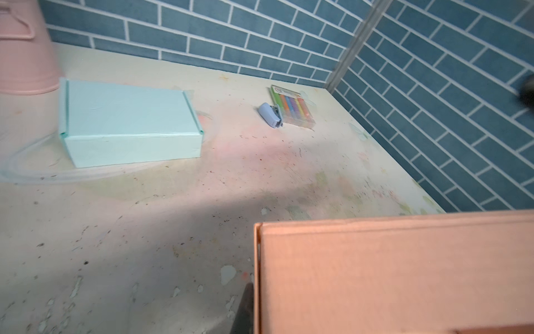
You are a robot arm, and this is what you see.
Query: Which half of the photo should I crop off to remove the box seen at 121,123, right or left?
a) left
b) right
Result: a
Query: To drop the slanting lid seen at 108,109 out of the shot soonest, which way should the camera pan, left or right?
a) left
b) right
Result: b
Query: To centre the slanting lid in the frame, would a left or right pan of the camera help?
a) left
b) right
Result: a
